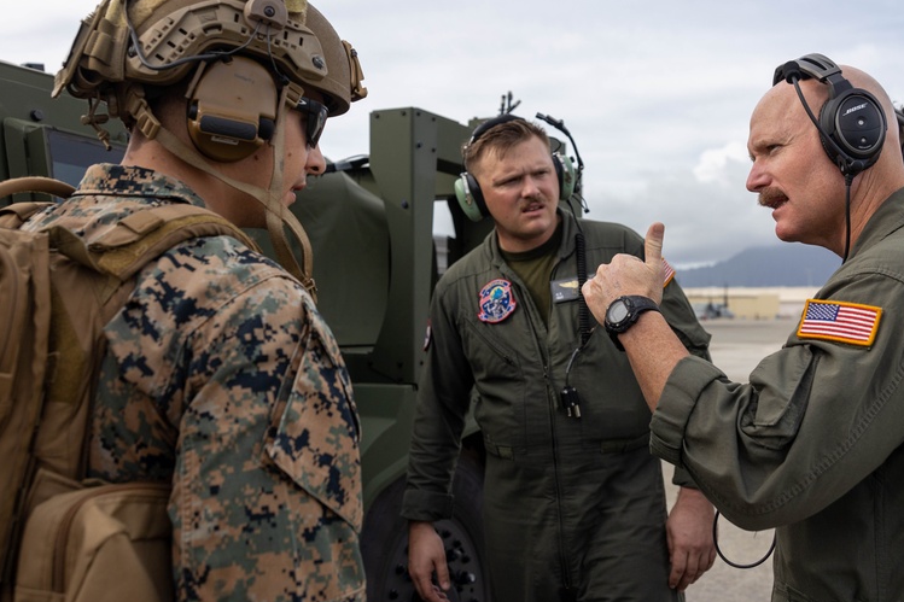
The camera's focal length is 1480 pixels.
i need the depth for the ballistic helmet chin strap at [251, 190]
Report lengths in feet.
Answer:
4.8 feet
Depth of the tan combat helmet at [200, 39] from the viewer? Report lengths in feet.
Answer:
4.6 feet
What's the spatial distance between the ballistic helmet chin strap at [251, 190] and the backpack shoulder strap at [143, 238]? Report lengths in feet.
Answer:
0.6 feet
